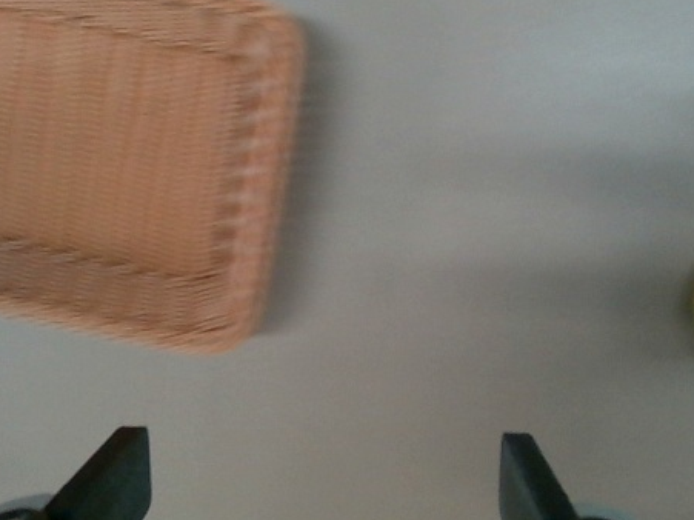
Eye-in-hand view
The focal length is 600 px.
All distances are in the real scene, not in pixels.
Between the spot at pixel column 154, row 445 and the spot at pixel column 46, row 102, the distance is 29.2 cm.
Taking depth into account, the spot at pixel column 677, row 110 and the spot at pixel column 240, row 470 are 46.4 cm apart.
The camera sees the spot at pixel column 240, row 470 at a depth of 52.3 cm.
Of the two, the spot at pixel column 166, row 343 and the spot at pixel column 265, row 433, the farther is the spot at pixel column 265, row 433.
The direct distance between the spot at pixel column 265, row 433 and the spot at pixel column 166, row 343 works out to 13.6 cm.
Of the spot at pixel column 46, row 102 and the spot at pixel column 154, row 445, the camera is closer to the spot at pixel column 46, row 102.
